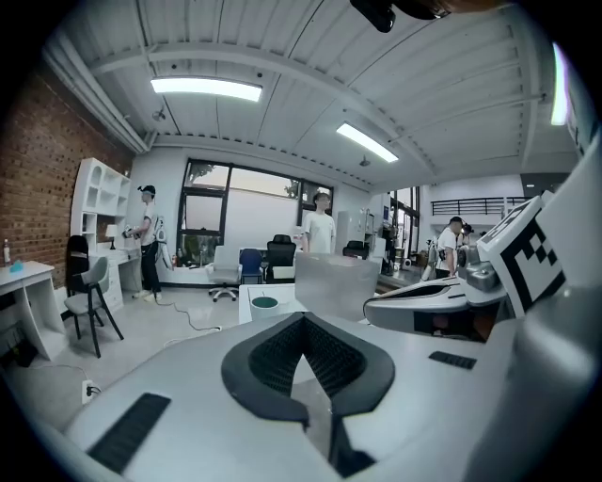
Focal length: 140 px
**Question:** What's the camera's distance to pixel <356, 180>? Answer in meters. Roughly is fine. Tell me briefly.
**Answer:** The depth is 3.5 m.

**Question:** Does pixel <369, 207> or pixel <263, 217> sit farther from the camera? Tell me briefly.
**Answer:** I'd go with pixel <369, 207>.

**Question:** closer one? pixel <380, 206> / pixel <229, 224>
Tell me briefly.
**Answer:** That's pixel <229, 224>.

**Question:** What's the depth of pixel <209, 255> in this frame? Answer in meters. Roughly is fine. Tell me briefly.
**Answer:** Roughly 2.6 m from the viewpoint.

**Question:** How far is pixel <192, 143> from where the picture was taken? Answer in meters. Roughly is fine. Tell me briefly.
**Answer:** Looks like 2.0 m.

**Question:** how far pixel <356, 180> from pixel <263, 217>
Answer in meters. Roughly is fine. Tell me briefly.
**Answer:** Around 2.6 m, point to point.

